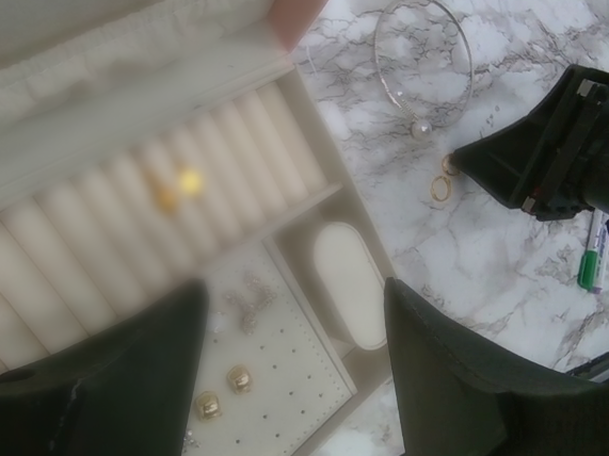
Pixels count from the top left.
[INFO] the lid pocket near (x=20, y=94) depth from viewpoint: 130 mm
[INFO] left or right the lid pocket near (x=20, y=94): left
